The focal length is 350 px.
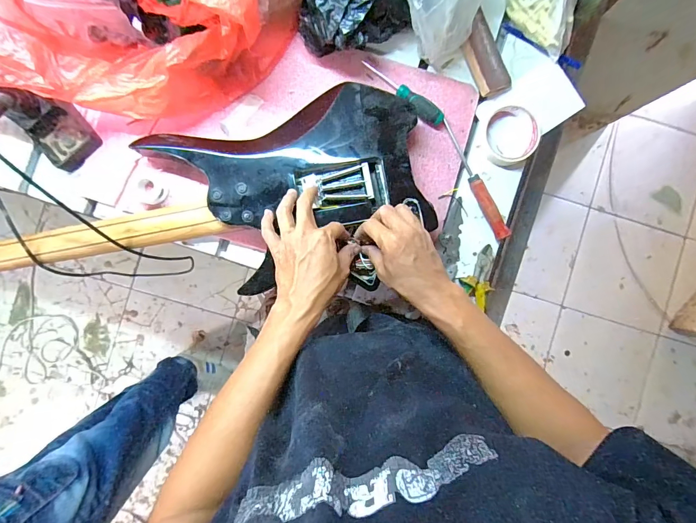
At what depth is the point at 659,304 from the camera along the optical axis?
1328mm

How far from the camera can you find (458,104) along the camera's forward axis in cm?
53.5

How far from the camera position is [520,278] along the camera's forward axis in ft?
4.388

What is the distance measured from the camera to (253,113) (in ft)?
1.739

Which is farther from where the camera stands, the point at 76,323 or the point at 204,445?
the point at 76,323

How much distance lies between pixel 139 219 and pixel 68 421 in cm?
120.1

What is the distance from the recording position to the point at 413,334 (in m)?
0.442

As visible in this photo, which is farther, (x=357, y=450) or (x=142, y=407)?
(x=142, y=407)

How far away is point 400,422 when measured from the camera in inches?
11.21

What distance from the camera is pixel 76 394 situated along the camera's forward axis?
1271 millimetres

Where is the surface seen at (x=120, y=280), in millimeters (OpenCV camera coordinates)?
(-839, 69, 1301)

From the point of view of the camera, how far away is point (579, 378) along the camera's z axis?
132.6 centimetres

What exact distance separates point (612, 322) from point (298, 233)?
142.7 centimetres

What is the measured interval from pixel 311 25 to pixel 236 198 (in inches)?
9.69

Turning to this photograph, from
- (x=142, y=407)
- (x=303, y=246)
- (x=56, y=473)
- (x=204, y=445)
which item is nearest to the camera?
(x=204, y=445)

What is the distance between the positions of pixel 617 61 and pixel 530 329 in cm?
89.0

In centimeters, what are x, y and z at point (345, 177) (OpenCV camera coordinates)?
(-0.3, -12.1, 50.4)

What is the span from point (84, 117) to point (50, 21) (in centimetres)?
13.8

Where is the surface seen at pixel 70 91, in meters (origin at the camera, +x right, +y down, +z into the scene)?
(-0.350, -0.214, 0.444)

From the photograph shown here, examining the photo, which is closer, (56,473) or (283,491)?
(283,491)

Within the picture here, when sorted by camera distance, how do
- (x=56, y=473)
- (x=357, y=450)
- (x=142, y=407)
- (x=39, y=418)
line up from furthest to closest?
(x=39, y=418) → (x=142, y=407) → (x=56, y=473) → (x=357, y=450)

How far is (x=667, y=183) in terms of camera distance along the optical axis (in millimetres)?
1265

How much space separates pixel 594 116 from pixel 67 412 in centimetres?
212.2
